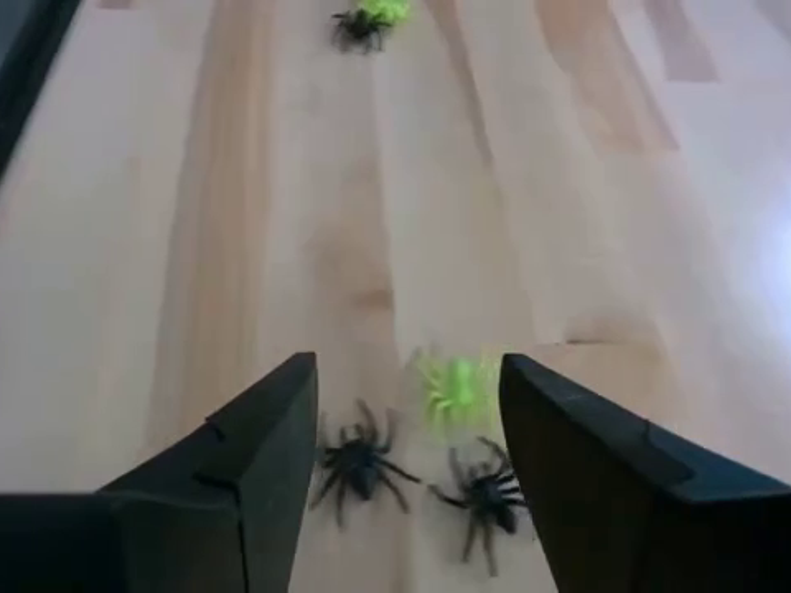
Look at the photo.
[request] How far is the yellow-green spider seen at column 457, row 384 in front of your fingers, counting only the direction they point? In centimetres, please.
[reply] 4.4
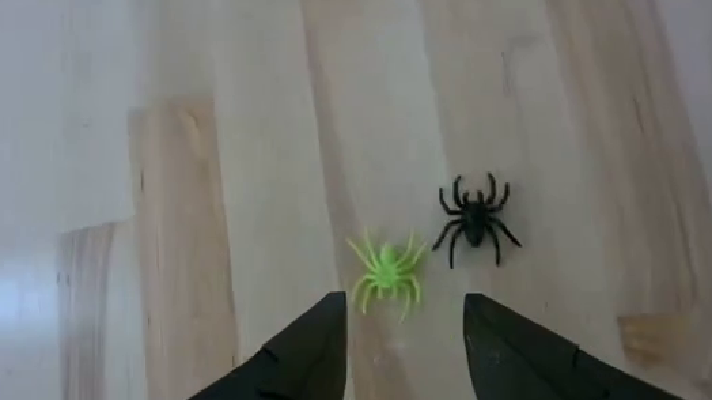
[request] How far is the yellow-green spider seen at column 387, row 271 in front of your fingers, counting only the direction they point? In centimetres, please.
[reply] 4.7
